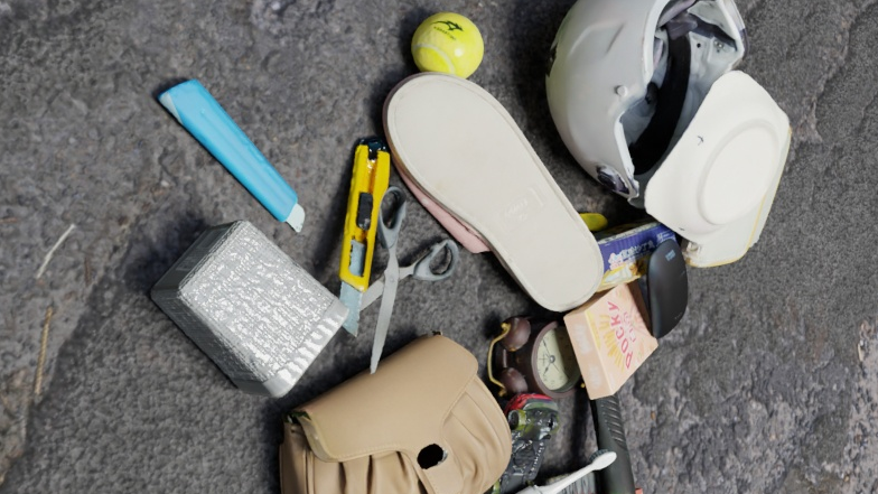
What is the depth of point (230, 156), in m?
0.832
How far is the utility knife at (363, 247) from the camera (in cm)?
87.5
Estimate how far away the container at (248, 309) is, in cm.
79.9
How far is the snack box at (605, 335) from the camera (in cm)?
102.5
